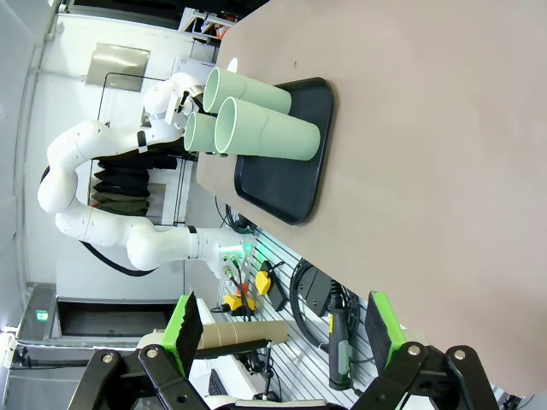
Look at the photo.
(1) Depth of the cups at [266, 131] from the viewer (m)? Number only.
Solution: 0.45
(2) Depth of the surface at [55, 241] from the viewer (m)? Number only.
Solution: 3.67
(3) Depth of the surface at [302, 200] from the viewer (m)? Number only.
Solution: 0.55
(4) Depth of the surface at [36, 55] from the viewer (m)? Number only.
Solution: 2.59
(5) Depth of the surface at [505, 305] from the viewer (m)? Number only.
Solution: 0.24
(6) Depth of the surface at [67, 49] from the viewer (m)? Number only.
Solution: 2.98
